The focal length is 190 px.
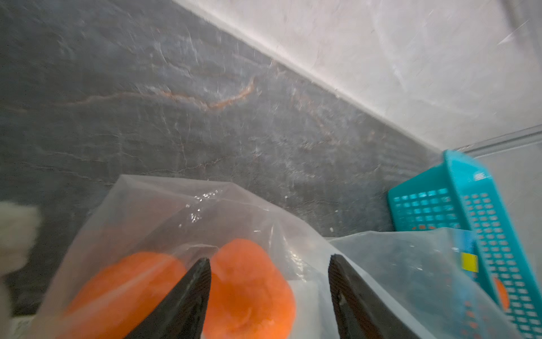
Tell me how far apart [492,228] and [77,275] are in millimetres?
607

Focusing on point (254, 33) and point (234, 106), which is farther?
point (254, 33)

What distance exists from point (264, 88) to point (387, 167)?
0.955ft

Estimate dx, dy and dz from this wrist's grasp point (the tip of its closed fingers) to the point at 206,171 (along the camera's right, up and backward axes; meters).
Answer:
(-0.062, 0.042, -0.089)

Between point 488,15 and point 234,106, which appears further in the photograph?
point 488,15

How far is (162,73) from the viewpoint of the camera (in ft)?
0.618

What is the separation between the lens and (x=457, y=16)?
0.883ft

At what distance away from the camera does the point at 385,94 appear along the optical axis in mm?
410

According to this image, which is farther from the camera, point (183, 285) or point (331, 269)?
point (331, 269)

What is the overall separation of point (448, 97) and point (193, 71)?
0.521 metres

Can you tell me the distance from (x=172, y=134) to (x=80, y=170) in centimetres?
6.8

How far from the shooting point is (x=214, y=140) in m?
0.197

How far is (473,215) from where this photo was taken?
0.390m

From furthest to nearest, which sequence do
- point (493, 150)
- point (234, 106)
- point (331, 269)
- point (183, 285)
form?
point (493, 150)
point (234, 106)
point (331, 269)
point (183, 285)

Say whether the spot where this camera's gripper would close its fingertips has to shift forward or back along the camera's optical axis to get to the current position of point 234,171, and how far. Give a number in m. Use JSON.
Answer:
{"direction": "forward", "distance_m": 0.104}

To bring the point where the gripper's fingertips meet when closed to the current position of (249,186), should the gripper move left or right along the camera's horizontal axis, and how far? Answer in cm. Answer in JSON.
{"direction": "left", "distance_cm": 2.2}

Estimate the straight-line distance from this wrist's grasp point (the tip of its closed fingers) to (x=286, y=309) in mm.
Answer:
61

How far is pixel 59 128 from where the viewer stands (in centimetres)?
13.6

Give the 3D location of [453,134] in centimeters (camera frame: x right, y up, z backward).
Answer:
(54.0, 7.5, -55.8)

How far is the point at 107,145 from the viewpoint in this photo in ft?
0.485

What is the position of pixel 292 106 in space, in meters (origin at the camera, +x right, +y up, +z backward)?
(0.032, 0.077, -0.279)

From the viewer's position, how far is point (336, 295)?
0.293ft

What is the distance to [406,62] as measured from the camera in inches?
13.31

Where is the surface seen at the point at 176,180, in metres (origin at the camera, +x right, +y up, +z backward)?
(-0.083, -0.015, -0.167)

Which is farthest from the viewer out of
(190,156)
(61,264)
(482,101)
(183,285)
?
(482,101)

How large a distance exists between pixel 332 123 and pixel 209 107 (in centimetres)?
20.6

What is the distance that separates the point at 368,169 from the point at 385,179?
5.3 cm
